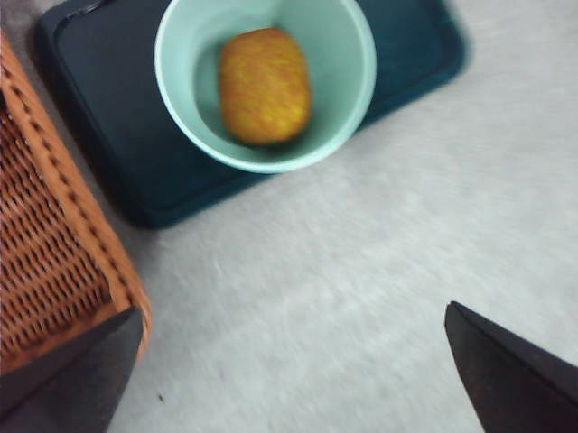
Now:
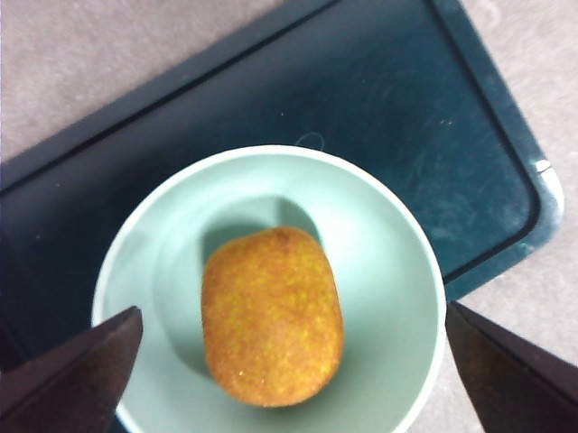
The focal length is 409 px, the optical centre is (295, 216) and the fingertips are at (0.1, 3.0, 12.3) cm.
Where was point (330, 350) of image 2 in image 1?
[302, 101]
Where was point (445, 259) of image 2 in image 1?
[386, 83]
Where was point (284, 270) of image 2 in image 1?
[274, 44]
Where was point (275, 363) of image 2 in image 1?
[266, 99]
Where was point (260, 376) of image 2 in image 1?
[256, 107]
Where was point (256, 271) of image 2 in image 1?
[255, 45]
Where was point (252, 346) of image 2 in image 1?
[251, 87]
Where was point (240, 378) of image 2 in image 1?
[242, 108]
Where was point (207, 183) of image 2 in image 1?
out of view
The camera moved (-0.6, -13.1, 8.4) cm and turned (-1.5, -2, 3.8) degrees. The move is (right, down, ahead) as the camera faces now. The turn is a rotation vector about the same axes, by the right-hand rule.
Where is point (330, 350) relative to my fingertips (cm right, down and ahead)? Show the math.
Match in image 1: (302, 101)
Lens distortion: small
With the camera's turn undone = (302, 101) rotated by (1.5, 2, -3.8) degrees = (308, 89)
Shift in y = 89 - 350 = -261 px
Pixels from centre = 89 - 216 = -127 px
Depth = (focal length * move down - pixels from centre * move ahead) / shift = (409 * (-13.1) - (-127) * 8.4) / (-261) = (-5357.9 - (-1066.8)) / (-261) = -4291.1 / (-261) = 16.4 cm
Right of the camera = (x - centre x) * depth / focal length = (330 - 295) * 16.4 / 409 = 1.4 cm
Down from the camera = (y - centre y) * depth / focal length = (350 - 216) * 16.4 / 409 = 5.4 cm
From the fingertips = (right, down, depth) - fingertips = (1.4, 5.4, 16.4) - (0.1, 3.0, 12.3) = (1.3, 2.4, 4.1) cm
Would closing now pinch that exact spot? no
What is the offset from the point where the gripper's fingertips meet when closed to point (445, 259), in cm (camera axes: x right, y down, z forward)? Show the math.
Match in image 1: (386, 83)
Lens distortion: small
With the camera's turn undone = (386, 83) rotated by (1.5, 2, -3.8) degrees = (392, 64)
Shift in y = 64 - 259 = -195 px
Pixels from centre = 64 - 216 = -152 px
Depth = (focal length * move down - pixels from centre * move ahead) / shift = (409 * (-13.1) - (-152) * 8.4) / (-195) = (-5357.9 - (-1276.8)) / (-195) = -4081.1 / (-195) = 20.9 cm
Right of the camera = (x - centre x) * depth / focal length = (445 - 295) * 20.9 / 409 = 7.7 cm
Down from the camera = (y - centre y) * depth / focal length = (259 - 216) * 20.9 / 409 = 2.2 cm
From the fingertips = (right, down, depth) - fingertips = (7.7, 2.2, 20.9) - (0.1, 3.0, 12.3) = (7.6, -0.8, 8.6) cm
Would closing now pinch that exact spot? no
